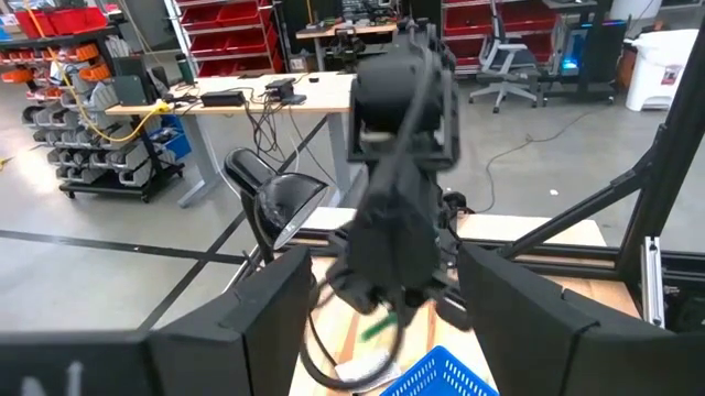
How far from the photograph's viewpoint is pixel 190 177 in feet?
10.598

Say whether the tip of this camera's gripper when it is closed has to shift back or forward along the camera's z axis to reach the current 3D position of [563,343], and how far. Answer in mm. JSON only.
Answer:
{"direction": "back", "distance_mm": 48}

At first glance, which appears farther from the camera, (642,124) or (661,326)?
(642,124)

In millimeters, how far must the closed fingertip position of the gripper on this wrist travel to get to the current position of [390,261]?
136

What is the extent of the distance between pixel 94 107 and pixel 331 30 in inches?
112.22

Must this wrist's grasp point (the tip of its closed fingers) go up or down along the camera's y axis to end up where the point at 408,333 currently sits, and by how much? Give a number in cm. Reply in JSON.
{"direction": "down", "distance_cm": 21.0}

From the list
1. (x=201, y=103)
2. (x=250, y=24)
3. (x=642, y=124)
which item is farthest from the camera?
(x=250, y=24)

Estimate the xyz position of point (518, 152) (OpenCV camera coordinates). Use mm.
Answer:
(1342, -405, 2928)

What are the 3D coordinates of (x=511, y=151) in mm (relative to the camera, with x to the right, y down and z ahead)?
(1300, -418, 2959)

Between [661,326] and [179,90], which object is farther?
[179,90]

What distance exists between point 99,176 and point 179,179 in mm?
629

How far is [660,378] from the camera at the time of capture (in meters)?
0.045

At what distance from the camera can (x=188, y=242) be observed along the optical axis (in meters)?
2.413

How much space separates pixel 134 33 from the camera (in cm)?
274.0

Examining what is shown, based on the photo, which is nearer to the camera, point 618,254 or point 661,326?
point 661,326

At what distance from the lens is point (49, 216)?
2.922 meters

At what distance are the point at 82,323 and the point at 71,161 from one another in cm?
166.8

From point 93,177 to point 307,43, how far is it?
3085 millimetres

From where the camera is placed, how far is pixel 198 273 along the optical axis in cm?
213.5

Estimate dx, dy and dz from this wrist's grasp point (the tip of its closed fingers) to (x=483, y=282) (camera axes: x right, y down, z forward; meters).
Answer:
(0.022, 0.001, -0.020)

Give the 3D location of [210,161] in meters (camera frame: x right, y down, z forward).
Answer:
(-1.221, -0.340, 3.005)

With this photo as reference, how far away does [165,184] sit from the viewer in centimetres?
312.3

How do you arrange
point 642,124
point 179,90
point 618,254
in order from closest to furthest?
point 618,254, point 179,90, point 642,124

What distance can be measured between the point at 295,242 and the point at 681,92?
2.383ft

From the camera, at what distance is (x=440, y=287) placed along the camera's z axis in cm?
31.1

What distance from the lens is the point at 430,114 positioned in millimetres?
264

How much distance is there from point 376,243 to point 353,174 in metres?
2.488
